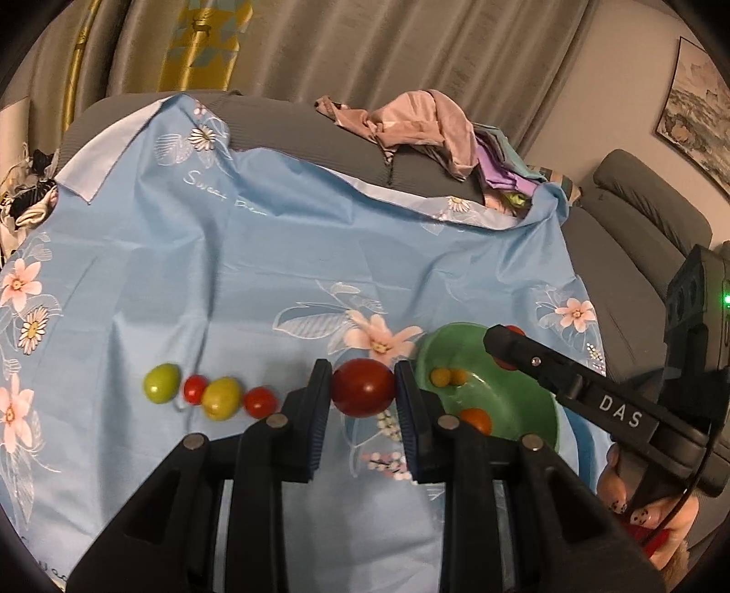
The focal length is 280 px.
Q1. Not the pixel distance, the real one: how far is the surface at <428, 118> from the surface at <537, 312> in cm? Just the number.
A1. 51.3

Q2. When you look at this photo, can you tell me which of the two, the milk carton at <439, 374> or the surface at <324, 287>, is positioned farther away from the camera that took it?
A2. Milk carton not found.

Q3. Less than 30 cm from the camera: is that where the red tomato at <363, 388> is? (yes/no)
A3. Yes.

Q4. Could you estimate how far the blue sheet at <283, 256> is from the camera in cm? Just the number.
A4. 41.7

